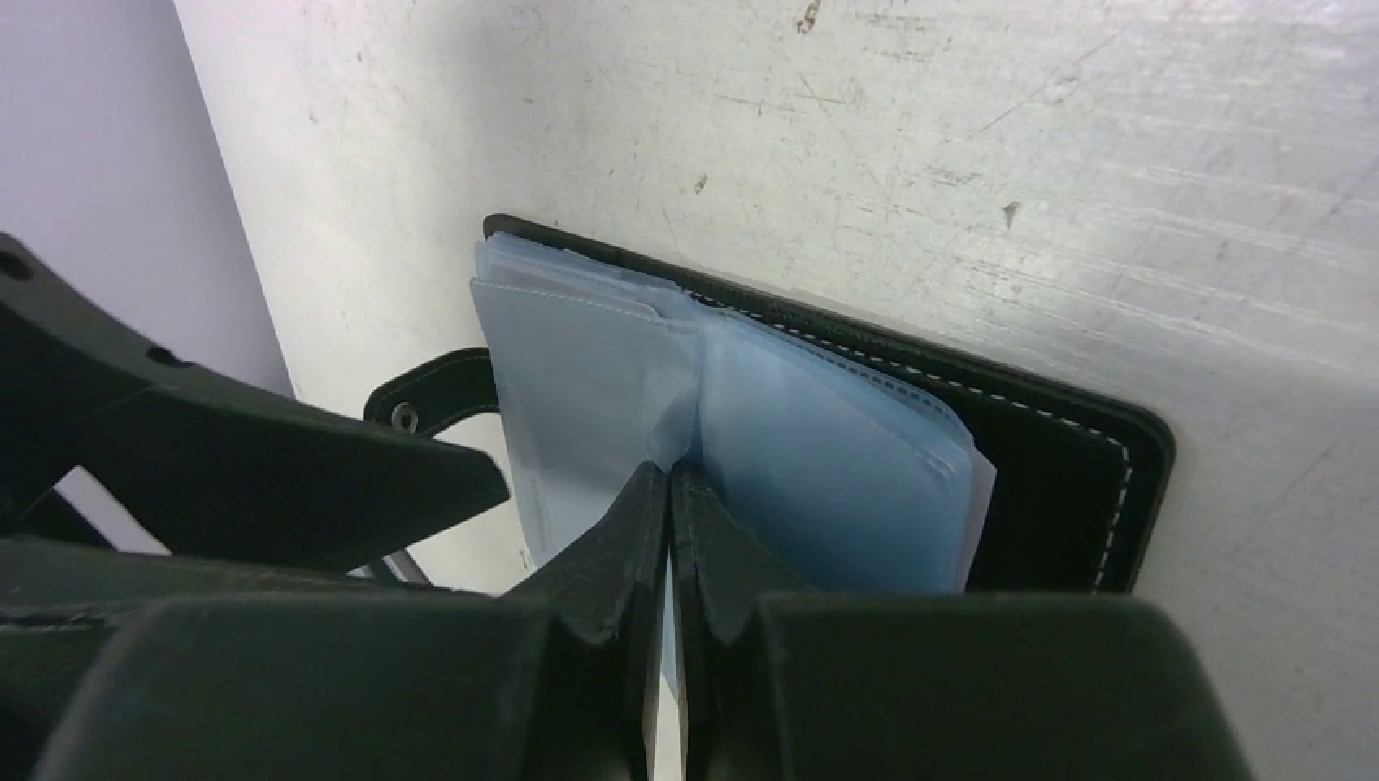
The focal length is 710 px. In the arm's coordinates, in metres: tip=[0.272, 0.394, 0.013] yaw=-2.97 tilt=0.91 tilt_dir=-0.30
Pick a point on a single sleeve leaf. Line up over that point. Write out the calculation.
Single sleeve leaf: pixel (670, 427)
Spot straight below the gripper: (691, 464)
Offset right in the image: about 0.004 m
Offset up in the image: about 0.015 m
Image right, in the arm's axes = (cos(yaw), sin(yaw)) = (cos(-2.97), sin(-2.97)) = (-0.985, -0.171)
Image up, in the arm's axes = (-sin(yaw), cos(yaw)) = (0.171, -0.985)
Move = offset right * image right + offset up * image up = 0.004 * (-0.985, -0.171) + 0.015 * (0.171, -0.985) = (-0.001, -0.015) m
New position = tip + move = (0.272, 0.394) + (-0.001, -0.015) = (0.271, 0.379) m
Length of the move = sqrt((-0.001)^2 + (-0.015)^2) = 0.015 m
Lined up to begin with (within 0.02 m)? 0.015 < 0.02, so yes
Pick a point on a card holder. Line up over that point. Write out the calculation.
Card holder: pixel (1059, 436)
Spot straight below the gripper: (691, 464)
Offset right in the image: about 0.069 m
Offset up in the image: about 0.042 m
Image right, in the arm's axes = (cos(yaw), sin(yaw)) = (cos(-2.97), sin(-2.97)) = (-0.985, -0.171)
Image up, in the arm's axes = (-sin(yaw), cos(yaw)) = (0.171, -0.985)
Move = offset right * image right + offset up * image up = 0.069 * (-0.985, -0.171) + 0.042 * (0.171, -0.985) = (-0.061, -0.053) m
New position = tip + move = (0.272, 0.394) + (-0.061, -0.053) = (0.211, 0.341) m
Length of the move = sqrt((-0.061)^2 + (-0.053)^2) = 0.081 m
Lined up to begin with (within 0.02 m)? 0.081 >= 0.02, so no
